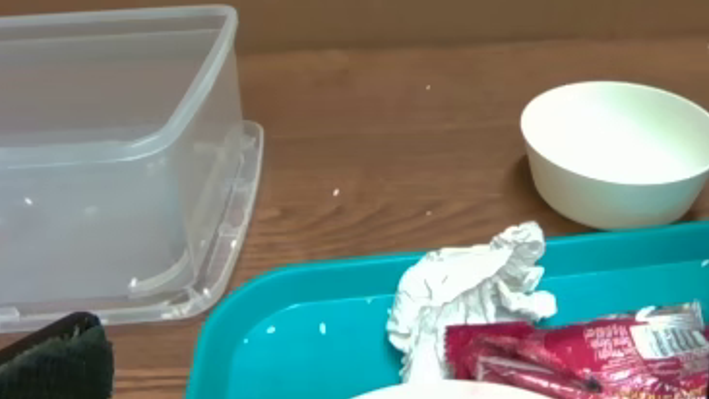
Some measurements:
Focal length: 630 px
Say whether the arm needs to shift left or right to align with the red wrapper at pixel [618, 365]. Tell me briefly.
From what I can see, right.
In the robot's wrist image, does the tool tip move up or down to aim at the red wrapper at pixel [618, 365]? Answer in a sentence.
Move the hand down.
How far forward along the tool axis does the red wrapper at pixel [618, 365] sit relative to the gripper's fingertips? Tell me briefly.
Roughly 12.9cm.
